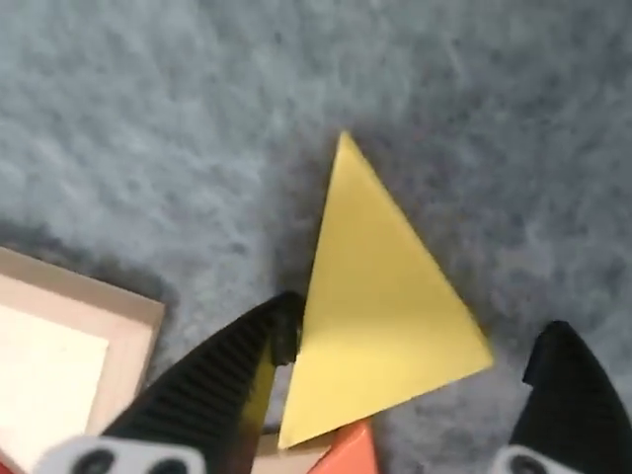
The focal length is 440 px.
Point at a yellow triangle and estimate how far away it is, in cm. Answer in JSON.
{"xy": [391, 335], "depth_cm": 10.6}
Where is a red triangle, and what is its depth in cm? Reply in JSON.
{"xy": [352, 453], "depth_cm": 12.8}
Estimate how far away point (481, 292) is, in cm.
10.9
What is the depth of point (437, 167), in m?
0.094
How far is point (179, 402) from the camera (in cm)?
8.4
